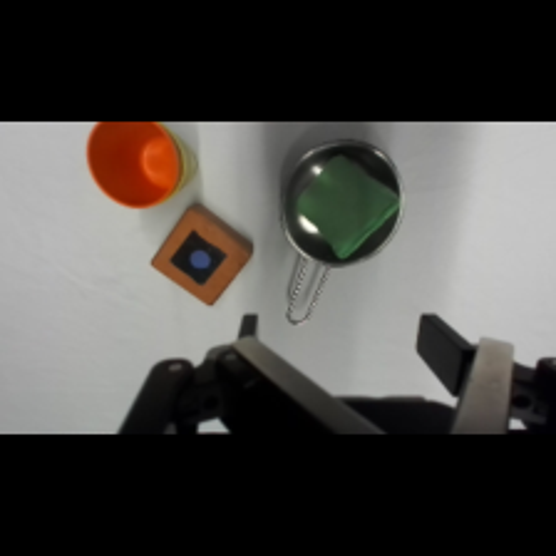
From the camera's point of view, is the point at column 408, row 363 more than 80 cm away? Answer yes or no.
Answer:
No.
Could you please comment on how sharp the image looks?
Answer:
The image looks rather soft and low in resolution, though the main shapes are still clear.
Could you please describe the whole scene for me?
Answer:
The view looks down on a pale surface holding an orange cup, a brownish-orange block with a dark square and a blue dot on it, and a round metal pan-like container with a green item inside. Black and grey gripper parts reach in from the bottom of the view. Black bars fill the top and bottom of the image.
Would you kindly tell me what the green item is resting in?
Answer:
The green item is resting in the round metal pan-like container.
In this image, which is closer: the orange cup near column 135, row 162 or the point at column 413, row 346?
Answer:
Closer: the orange cup near column 135, row 162
